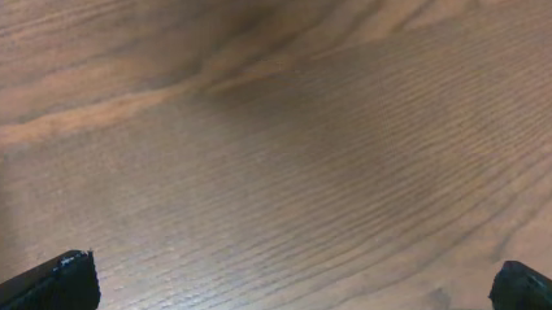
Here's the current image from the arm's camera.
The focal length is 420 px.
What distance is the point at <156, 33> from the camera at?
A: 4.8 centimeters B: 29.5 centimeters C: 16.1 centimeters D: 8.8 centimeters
B

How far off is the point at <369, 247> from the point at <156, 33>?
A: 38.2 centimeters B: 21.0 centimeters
B

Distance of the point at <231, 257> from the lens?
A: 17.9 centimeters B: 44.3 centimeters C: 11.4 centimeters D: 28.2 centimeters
D

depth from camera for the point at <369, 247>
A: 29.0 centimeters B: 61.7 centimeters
A

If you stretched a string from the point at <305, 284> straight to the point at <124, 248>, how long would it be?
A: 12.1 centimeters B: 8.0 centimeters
A

